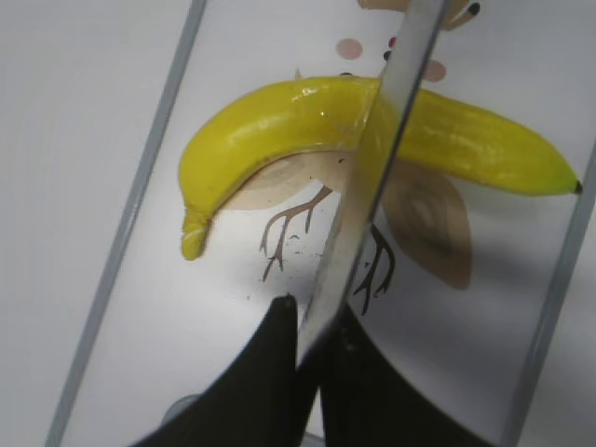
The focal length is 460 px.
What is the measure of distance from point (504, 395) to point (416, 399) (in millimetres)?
187

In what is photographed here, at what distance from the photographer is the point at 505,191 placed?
208 mm

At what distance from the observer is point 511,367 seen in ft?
0.751

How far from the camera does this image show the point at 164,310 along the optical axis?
248 mm

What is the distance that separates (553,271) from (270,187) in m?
0.147

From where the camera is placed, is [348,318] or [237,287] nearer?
[348,318]

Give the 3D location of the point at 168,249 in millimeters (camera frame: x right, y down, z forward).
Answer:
(-72, 21, 248)

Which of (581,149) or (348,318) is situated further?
(581,149)

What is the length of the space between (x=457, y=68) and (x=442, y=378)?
0.156 meters

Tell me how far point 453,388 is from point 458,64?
163mm

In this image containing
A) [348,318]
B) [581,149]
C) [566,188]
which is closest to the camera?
[348,318]

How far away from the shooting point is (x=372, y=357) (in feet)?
0.287

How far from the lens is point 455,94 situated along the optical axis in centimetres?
23.2

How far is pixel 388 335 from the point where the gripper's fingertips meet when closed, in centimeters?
12.7

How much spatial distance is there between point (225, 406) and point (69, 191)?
0.223m

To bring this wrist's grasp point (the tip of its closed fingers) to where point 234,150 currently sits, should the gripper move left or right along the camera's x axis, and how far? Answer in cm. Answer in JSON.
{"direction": "left", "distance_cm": 3.3}

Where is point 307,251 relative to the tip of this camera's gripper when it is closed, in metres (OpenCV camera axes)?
(0.002, -0.011, 0.119)

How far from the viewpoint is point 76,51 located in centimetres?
25.7

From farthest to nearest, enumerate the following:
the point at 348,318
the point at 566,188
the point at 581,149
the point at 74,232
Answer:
the point at 74,232
the point at 581,149
the point at 566,188
the point at 348,318

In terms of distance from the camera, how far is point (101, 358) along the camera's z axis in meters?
0.252

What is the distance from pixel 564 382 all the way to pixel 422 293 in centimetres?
8.2

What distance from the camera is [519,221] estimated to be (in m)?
0.228

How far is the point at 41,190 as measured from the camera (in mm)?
259

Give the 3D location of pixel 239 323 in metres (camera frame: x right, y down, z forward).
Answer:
(-0.032, 0.060, 0.243)

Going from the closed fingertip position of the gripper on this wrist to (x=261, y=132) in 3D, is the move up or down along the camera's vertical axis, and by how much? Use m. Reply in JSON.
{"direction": "up", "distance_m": 0.068}

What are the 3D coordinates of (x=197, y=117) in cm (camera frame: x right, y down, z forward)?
(-5.6, -5.0, 24.8)

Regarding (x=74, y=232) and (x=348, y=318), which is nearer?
(x=348, y=318)
